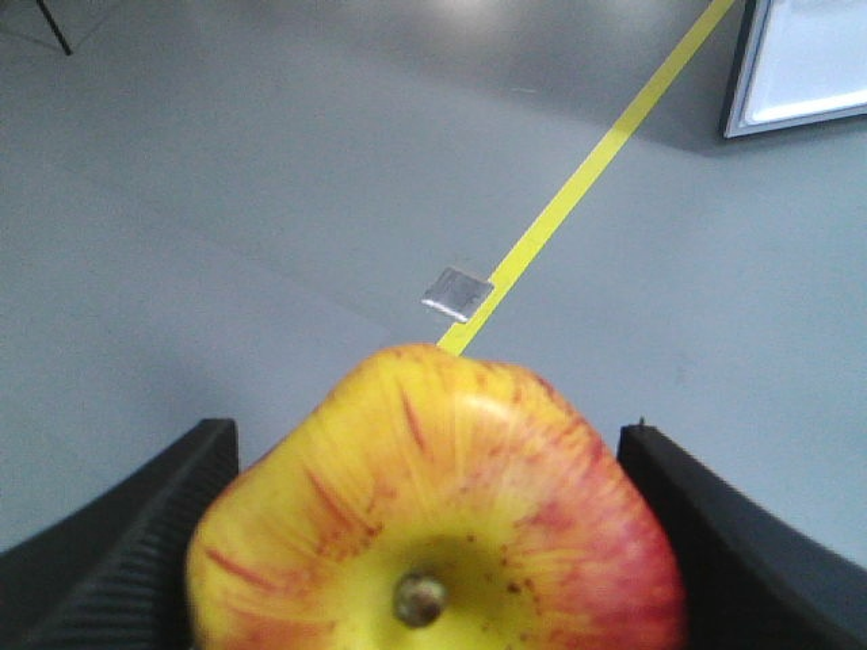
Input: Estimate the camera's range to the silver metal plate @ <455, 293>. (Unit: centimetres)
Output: 141.4 centimeters
